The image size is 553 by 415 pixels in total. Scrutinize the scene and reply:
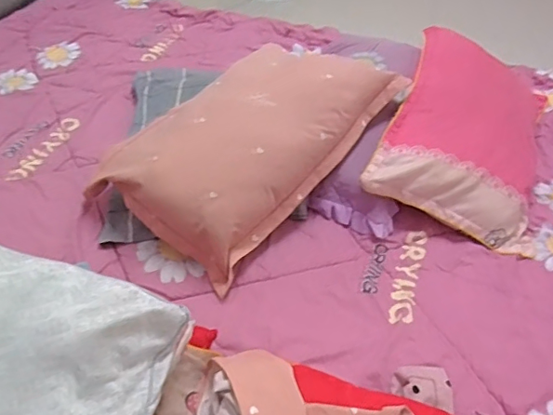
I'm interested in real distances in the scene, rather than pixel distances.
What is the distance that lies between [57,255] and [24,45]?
0.896m

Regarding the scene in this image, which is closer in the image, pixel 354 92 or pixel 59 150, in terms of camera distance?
pixel 354 92

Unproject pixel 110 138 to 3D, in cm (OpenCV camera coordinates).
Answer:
(-43.2, -18.0, 134.6)

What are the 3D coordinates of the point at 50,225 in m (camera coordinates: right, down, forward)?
(-0.492, 0.040, 1.130)

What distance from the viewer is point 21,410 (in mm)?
634

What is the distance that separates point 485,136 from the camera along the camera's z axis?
118.3cm

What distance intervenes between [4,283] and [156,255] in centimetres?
39.0

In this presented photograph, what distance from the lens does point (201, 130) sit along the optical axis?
1.066 metres

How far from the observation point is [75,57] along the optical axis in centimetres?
160.8

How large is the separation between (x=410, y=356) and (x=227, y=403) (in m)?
0.350

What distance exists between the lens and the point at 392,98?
1210mm

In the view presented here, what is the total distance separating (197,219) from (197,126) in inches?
8.32

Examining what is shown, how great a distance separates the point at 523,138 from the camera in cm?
122.6

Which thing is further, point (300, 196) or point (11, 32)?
point (11, 32)

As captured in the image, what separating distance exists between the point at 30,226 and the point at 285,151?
1.902 feet

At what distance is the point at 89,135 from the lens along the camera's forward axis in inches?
53.49

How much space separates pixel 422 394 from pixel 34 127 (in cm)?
113.6

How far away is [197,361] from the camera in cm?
87.4

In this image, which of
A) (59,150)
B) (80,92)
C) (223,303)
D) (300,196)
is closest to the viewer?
(223,303)

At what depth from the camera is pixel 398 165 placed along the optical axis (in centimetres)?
109.0

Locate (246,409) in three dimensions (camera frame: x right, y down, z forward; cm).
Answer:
(-4.4, 29.9, 76.1)

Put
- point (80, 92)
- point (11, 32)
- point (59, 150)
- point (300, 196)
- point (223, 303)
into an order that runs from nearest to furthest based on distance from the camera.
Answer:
point (223, 303)
point (300, 196)
point (59, 150)
point (80, 92)
point (11, 32)

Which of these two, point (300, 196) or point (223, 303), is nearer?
point (223, 303)
